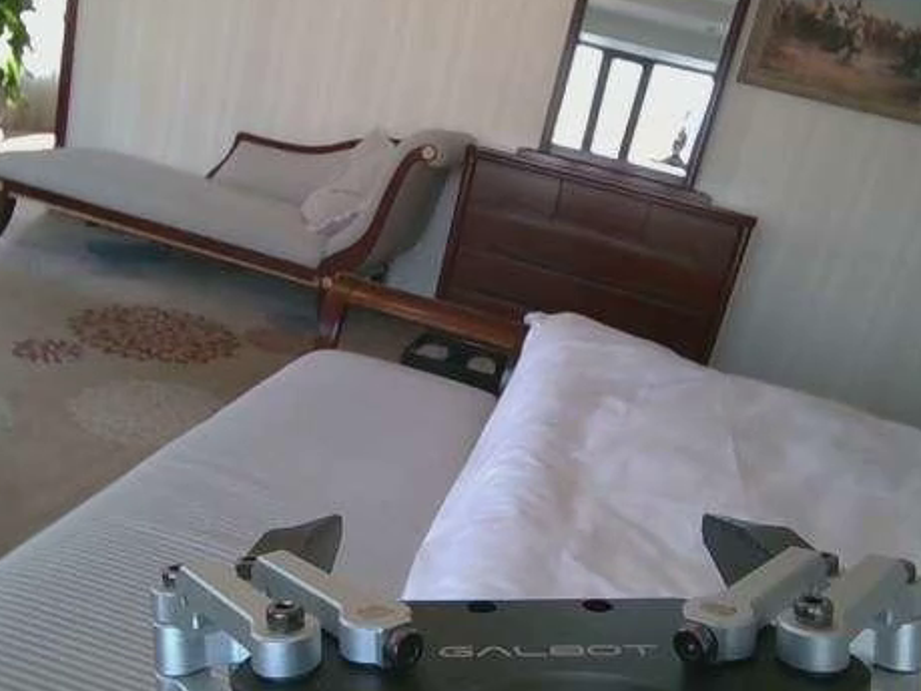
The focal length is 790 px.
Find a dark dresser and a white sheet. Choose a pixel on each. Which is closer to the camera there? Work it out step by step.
Dark dresser: pixel (554, 234), depth ≈ 316.6 cm
White sheet: pixel (612, 440), depth ≈ 113.9 cm
Compare the depths: 113.9 < 316.6
Closer: white sheet
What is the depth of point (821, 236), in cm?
343.6
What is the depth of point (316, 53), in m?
3.626
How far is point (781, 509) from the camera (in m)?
1.015
